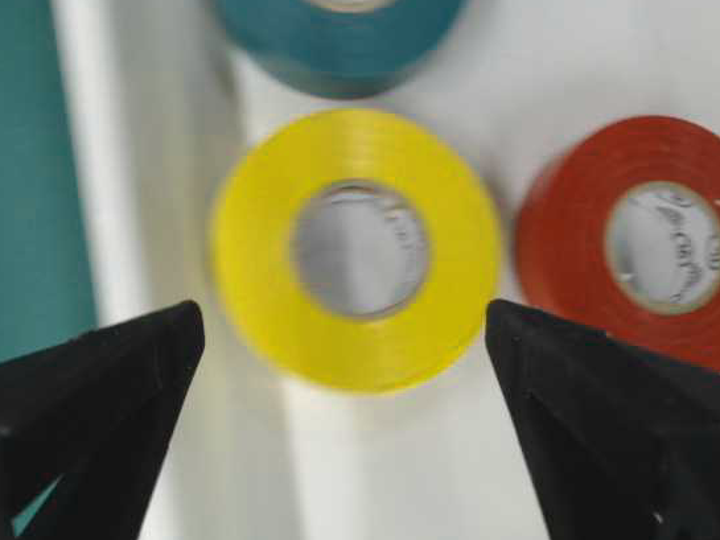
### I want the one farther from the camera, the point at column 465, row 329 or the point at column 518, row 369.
the point at column 465, row 329

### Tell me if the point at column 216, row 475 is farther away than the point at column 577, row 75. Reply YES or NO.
NO

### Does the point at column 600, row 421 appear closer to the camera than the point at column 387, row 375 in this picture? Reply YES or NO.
YES

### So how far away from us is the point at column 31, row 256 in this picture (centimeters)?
22.2 centimetres

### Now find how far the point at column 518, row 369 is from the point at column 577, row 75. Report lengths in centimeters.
14.5 centimetres

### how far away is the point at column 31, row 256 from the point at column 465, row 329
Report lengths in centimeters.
11.4 centimetres

